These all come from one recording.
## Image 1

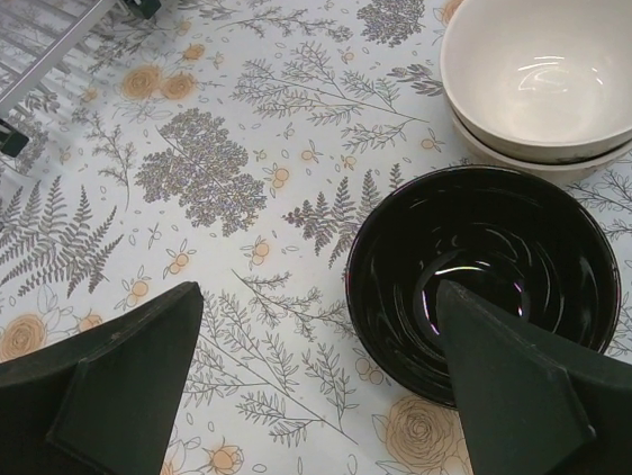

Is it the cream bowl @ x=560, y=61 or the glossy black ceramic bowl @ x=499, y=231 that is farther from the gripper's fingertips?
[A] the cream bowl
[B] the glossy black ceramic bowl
[A]
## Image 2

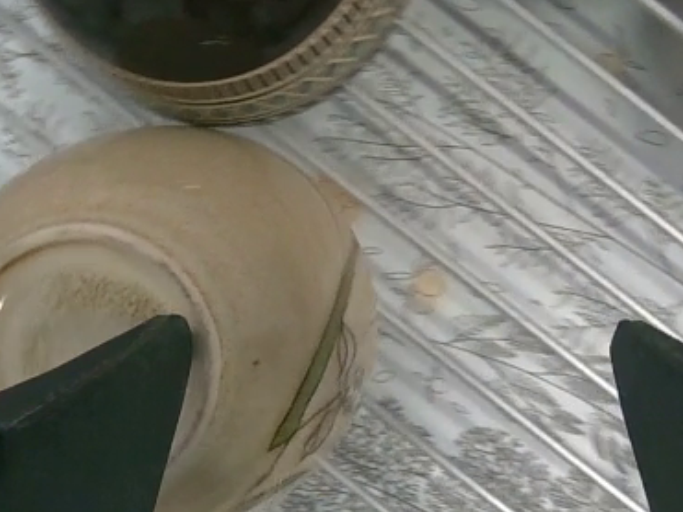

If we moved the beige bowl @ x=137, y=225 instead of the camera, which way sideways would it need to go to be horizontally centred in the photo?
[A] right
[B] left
[A]
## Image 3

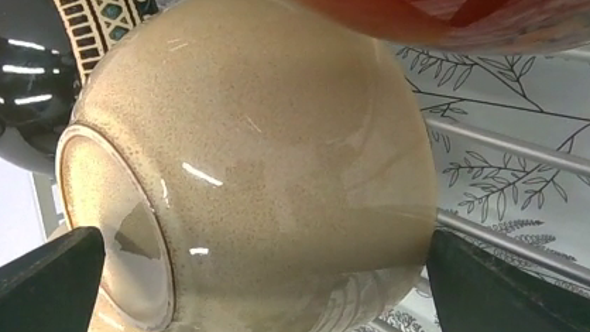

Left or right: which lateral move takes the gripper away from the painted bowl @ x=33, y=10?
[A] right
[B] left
[A]
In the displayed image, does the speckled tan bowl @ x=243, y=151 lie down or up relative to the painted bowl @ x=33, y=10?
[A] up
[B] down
[B]
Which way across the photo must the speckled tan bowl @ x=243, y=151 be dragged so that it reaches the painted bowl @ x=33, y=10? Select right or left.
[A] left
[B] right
[A]
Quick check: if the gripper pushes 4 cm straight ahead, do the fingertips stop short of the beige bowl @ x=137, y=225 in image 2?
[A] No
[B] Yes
[A]
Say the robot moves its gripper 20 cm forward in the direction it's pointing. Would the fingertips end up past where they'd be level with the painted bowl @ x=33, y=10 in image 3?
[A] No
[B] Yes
[B]
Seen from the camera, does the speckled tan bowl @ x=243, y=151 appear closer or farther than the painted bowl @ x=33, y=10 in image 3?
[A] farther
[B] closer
[B]
